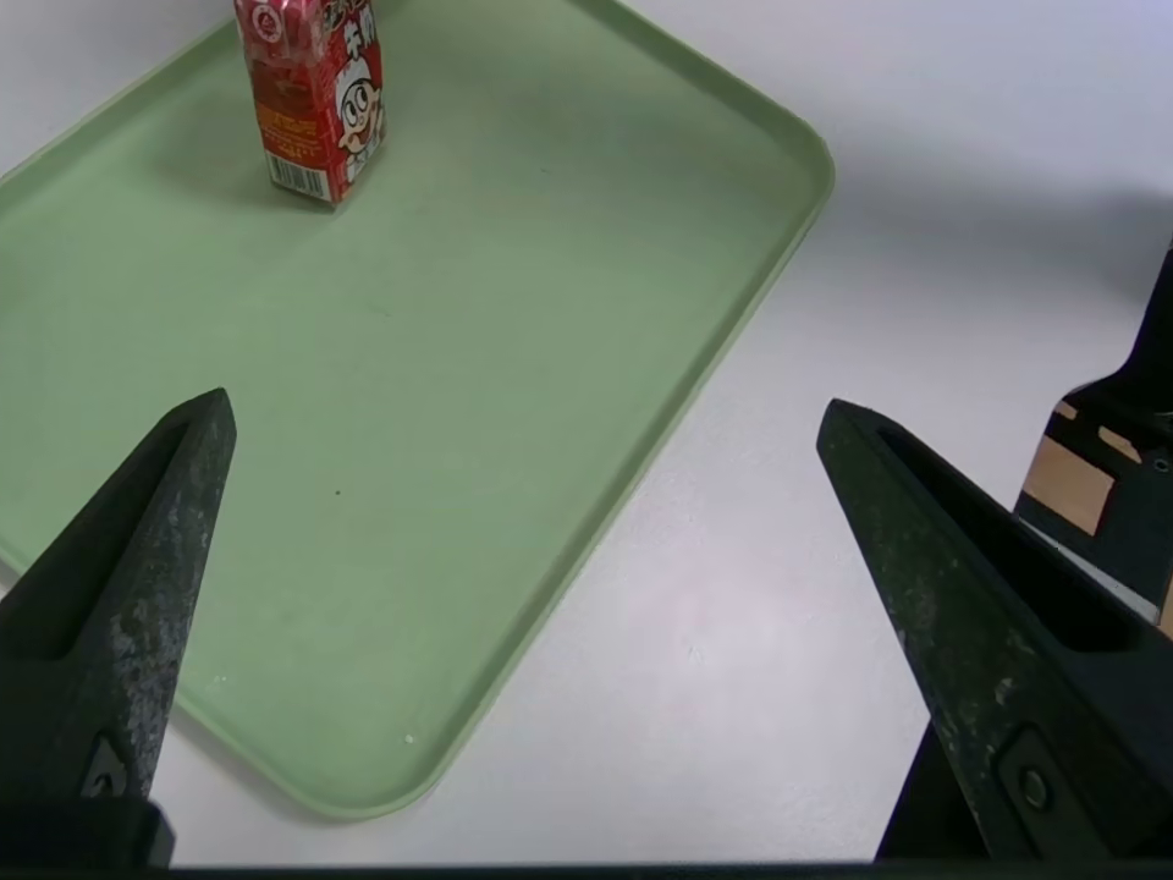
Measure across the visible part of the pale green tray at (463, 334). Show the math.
Actual size ≈ 27.3 cm
Opposite edges: (69, 134), (617, 506)
Size in pixels = sqrt((617 - 69)^2 + (506 - 134)^2) = 662 px
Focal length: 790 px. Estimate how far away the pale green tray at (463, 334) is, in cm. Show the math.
Distance = focal length * actual size / size in pixels = 790 * 27.3 / 662 = 32.6 cm
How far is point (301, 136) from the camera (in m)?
0.304
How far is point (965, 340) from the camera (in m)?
0.367
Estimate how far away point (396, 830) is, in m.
0.252
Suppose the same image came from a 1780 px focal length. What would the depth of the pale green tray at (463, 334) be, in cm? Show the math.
Distance = focal length * actual size / size in pixels = 1780 * 27.3 / 662 = 73.4 cm
